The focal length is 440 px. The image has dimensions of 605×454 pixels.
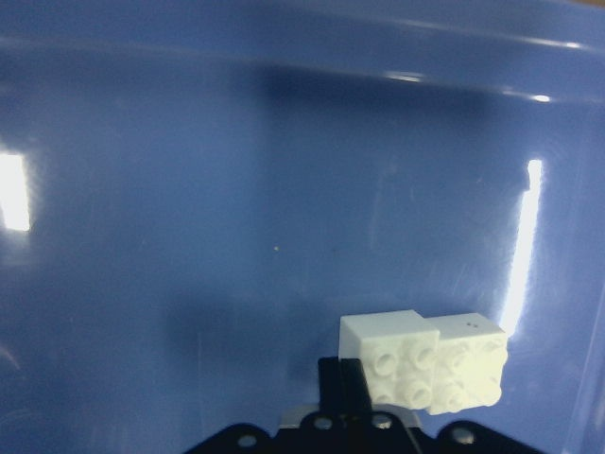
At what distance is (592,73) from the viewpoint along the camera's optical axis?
16.1 centimetres

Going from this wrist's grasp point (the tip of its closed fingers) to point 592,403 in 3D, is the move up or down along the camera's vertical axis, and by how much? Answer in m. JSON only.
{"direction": "down", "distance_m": 0.034}

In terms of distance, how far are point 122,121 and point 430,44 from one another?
0.323 feet

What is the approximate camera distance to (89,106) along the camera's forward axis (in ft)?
0.421

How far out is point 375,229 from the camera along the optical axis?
16.6 cm

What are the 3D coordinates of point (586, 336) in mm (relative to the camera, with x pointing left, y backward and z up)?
(-139, -215, -53)

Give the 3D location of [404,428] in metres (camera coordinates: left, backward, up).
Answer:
(-0.025, -0.111, -0.051)

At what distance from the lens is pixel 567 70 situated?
159 mm

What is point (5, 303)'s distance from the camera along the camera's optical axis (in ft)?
0.439

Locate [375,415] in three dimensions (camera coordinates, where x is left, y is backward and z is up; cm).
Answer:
(-1.9, -11.5, -4.9)

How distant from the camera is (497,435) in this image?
0.346 ft

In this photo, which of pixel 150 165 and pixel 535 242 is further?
pixel 535 242

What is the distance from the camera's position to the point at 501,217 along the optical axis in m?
0.182

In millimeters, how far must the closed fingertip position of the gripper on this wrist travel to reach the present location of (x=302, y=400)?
22

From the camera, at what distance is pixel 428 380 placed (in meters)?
0.162

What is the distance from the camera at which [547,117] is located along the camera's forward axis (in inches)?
6.99

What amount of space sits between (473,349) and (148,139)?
13.7cm

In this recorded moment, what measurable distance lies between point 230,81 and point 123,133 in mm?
36

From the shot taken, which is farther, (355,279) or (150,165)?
(355,279)

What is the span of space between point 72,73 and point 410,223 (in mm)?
124

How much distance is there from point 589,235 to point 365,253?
11.2cm

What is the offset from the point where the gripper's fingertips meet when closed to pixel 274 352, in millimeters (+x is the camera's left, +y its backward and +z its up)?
(24, -5, 11)

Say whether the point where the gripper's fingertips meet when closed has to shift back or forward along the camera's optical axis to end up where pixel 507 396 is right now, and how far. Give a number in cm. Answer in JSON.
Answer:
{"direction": "forward", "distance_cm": 4.8}

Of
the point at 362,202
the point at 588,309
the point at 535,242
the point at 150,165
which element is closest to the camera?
the point at 150,165

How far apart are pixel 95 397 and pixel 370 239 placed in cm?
11.2

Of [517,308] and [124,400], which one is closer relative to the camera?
[124,400]

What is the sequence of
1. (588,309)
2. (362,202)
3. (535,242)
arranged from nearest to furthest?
(362,202), (535,242), (588,309)
